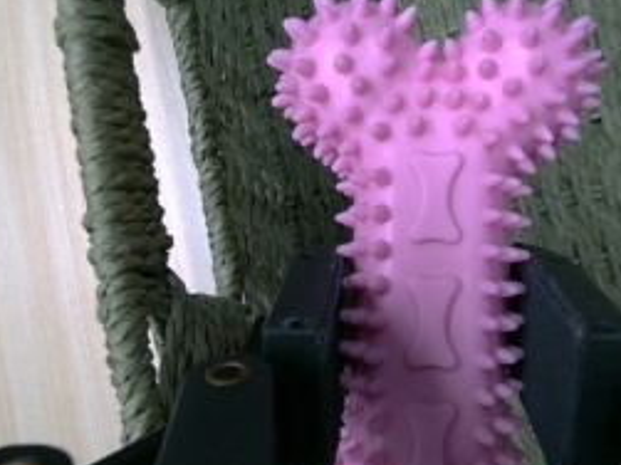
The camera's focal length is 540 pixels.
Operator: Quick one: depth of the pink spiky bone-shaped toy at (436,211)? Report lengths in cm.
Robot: 7 centimetres.
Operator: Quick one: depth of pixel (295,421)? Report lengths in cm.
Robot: 7 centimetres.
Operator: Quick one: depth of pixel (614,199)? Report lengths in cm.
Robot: 18 centimetres.
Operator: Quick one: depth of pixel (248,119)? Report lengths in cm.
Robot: 18 centimetres.
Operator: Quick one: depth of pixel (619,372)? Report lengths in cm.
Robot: 6 centimetres.
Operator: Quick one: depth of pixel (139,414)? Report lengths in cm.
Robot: 8 centimetres.
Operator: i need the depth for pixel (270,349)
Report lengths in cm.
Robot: 7 centimetres.
